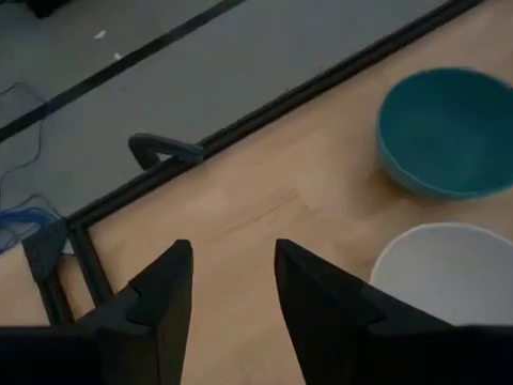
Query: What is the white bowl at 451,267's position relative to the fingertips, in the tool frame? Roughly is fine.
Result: right by 9 inches, then down by 5 inches, then forward by 8 inches
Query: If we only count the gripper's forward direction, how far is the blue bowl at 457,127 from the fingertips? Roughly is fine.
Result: about 12 inches
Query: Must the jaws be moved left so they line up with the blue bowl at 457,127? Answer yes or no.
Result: no
